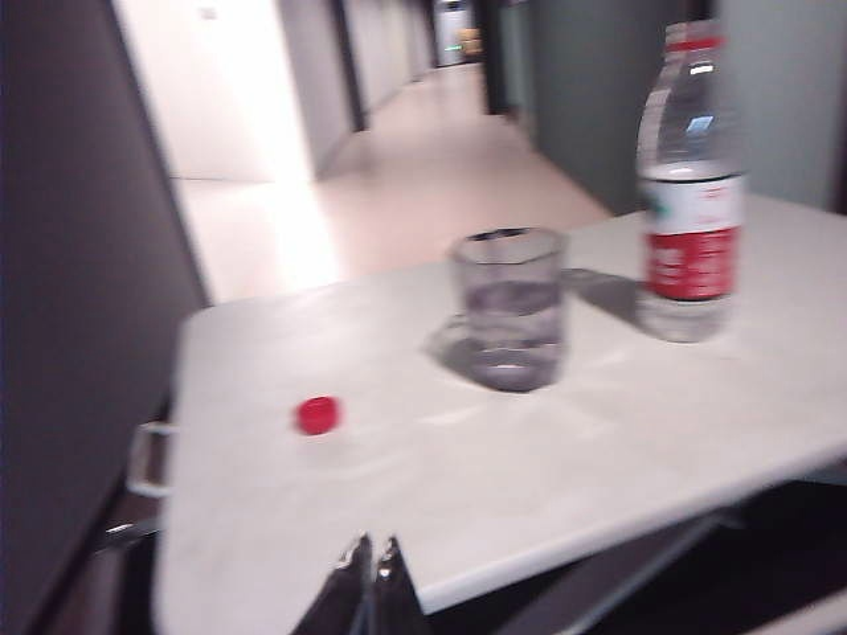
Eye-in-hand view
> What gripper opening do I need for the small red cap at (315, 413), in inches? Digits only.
1.2
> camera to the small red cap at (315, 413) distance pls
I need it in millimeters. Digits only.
432
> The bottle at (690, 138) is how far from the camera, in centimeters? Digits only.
42.3
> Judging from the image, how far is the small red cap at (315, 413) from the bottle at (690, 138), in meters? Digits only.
0.329
